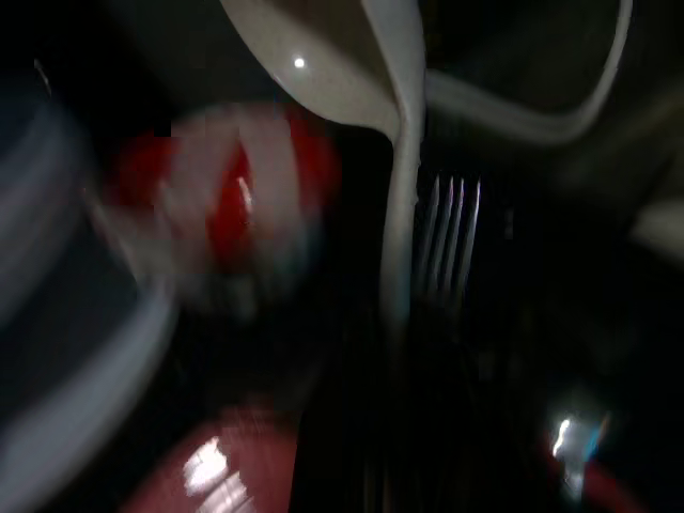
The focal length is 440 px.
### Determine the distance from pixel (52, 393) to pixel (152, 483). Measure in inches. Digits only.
3.2

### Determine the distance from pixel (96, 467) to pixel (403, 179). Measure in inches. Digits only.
8.5

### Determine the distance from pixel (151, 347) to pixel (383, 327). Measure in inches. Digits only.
7.7

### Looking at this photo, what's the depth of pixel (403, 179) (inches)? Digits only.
3.6

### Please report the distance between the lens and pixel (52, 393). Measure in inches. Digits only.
8.8

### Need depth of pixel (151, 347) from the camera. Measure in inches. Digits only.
9.4

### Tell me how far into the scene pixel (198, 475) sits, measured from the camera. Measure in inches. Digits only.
7.1

